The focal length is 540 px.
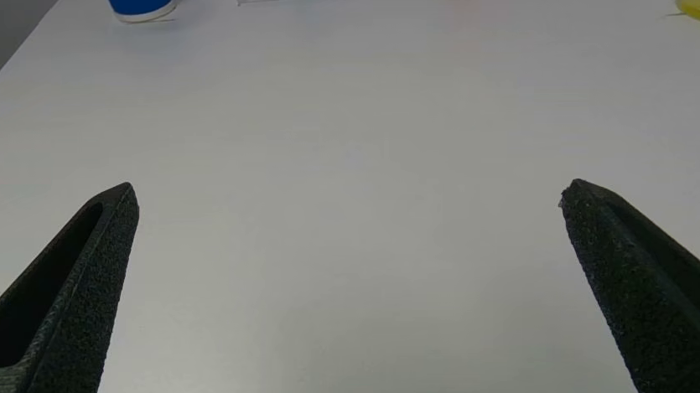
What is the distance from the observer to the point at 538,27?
17.65 inches

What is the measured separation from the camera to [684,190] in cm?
30.3

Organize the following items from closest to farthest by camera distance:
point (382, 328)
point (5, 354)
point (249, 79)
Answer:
1. point (5, 354)
2. point (382, 328)
3. point (249, 79)

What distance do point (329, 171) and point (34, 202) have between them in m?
0.182

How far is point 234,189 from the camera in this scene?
12.59 inches

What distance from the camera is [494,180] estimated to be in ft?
1.037

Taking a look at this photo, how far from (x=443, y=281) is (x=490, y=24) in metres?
0.273

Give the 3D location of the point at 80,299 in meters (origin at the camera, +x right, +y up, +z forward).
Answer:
(-0.045, -0.017, 0.087)

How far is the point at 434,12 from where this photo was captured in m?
0.476

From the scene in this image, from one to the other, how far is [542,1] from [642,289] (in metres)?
0.443

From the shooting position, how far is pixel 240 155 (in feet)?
1.125

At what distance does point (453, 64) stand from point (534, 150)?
0.360 ft

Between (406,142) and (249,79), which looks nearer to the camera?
(406,142)

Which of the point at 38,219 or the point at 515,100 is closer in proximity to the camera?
the point at 38,219

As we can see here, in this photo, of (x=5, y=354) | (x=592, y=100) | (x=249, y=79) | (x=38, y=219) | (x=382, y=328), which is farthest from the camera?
(x=249, y=79)

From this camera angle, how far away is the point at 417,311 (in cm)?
25.2

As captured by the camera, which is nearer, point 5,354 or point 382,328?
point 5,354

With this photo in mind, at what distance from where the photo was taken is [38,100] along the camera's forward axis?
0.406 meters

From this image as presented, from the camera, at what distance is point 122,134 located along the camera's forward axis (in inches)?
14.43

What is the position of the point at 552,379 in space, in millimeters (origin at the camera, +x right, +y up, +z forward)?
(83, -75, 225)

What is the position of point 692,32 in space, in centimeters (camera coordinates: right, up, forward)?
(25.9, 12.4, 43.0)

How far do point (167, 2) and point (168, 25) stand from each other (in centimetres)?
2.7

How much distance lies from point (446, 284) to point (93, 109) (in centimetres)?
29.1
